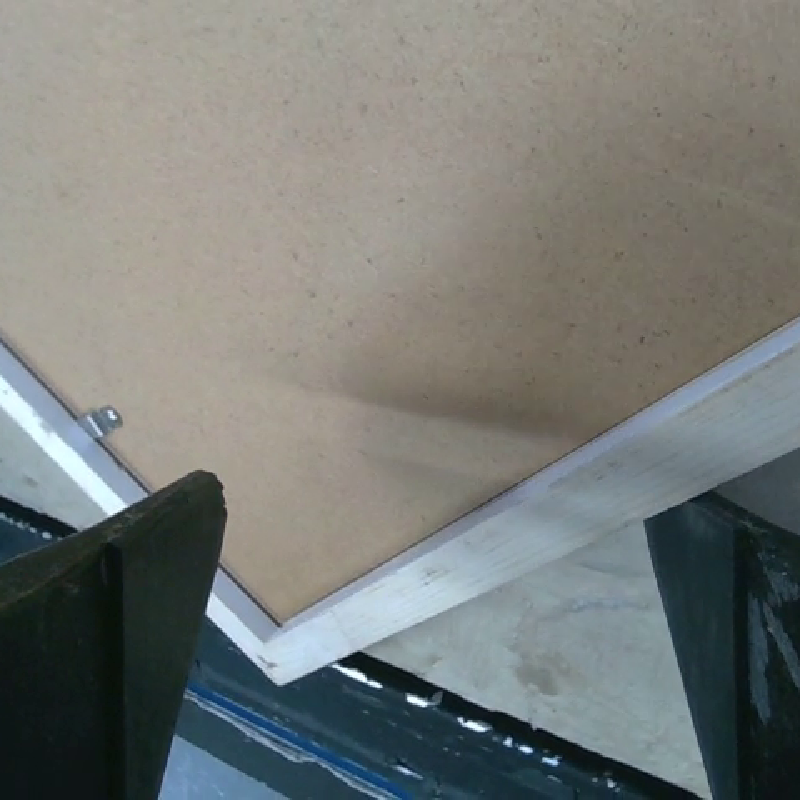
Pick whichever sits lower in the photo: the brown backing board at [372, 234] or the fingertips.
the fingertips

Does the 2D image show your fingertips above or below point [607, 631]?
above

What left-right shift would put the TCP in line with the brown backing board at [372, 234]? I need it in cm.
1.3 cm left

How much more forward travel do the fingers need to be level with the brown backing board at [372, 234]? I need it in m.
0.042 m

